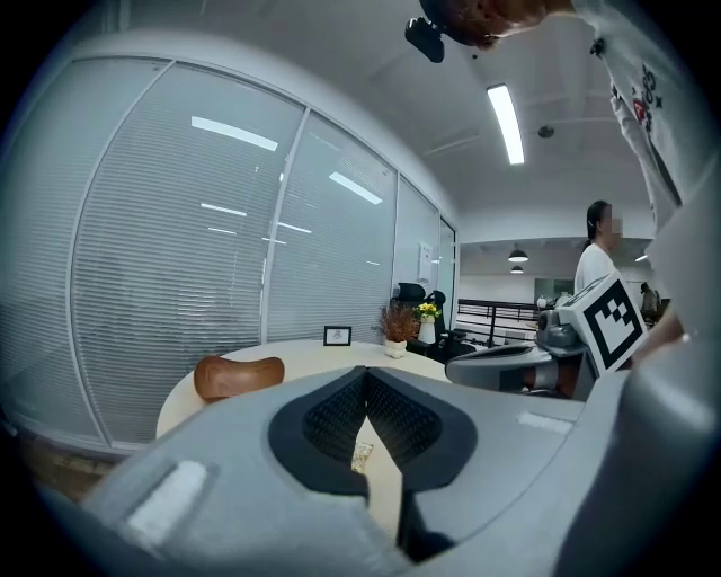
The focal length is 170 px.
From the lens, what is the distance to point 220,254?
2.272 ft

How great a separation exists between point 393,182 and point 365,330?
1.516m

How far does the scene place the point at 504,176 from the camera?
218.5 cm

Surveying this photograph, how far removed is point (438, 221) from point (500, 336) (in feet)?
7.752

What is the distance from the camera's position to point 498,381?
0.113m

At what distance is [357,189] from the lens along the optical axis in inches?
50.44

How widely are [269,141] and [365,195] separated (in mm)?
824

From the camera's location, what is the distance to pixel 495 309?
2702 millimetres

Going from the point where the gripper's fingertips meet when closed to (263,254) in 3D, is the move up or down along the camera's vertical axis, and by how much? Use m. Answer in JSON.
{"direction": "up", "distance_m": 0.219}

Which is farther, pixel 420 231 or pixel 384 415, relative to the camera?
pixel 420 231

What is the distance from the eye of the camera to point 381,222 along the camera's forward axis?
4.851 feet

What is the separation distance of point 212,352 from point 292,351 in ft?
1.408

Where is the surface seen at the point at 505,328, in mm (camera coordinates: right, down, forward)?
(2663, 826, 2589)

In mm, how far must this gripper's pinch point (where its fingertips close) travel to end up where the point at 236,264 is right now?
927

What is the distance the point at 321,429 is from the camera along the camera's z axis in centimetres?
6.1

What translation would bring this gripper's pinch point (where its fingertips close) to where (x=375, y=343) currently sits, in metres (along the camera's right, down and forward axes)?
(0.106, 0.468, 1.349)

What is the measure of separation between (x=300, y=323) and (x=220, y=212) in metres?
0.764

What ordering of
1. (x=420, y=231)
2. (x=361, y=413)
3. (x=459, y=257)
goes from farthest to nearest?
(x=459, y=257), (x=420, y=231), (x=361, y=413)

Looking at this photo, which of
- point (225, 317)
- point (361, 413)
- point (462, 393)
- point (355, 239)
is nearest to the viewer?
point (462, 393)

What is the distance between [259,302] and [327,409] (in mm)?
943

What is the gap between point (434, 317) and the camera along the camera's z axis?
1395 mm

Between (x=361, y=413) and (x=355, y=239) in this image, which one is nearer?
(x=361, y=413)

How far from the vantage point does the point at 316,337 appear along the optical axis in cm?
106.3

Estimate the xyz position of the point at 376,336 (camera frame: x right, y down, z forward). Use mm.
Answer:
(123, 460, 1462)

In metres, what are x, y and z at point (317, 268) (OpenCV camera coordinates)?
(-0.293, -0.101, 1.065)

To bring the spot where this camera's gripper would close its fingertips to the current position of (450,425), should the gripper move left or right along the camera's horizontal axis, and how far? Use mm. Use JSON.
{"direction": "right", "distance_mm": 23}

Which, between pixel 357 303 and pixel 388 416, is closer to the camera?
pixel 388 416
